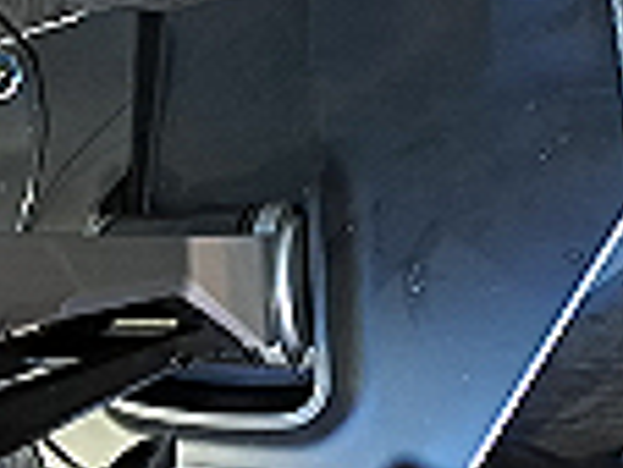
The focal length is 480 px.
- Find the distance between the surface at 52,19 and the camera. In m, please.
- 0.830 metres.
- Please tell me whether the surface at 245,74 or the surface at 548,24 is farther from the camera.
- The surface at 245,74.
- The surface at 350,46: less than 0.9 metres from camera? Reply YES or NO.
- YES.
- Taking depth into account, what's the distance between the surface at 146,399 and the surface at 322,13, in m?
- 0.388 metres.
- Which object, the surface at 322,13 or the surface at 317,256, has more distance to the camera?
- The surface at 322,13.
- What distance separates the surface at 146,399 from the camera, in m?
- 0.426 metres.
